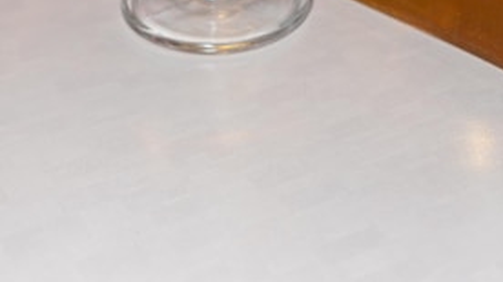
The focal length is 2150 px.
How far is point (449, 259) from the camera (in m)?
0.624
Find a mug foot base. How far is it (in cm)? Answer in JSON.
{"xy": [217, 8], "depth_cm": 74.4}
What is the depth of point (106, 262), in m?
0.624
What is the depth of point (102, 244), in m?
0.630
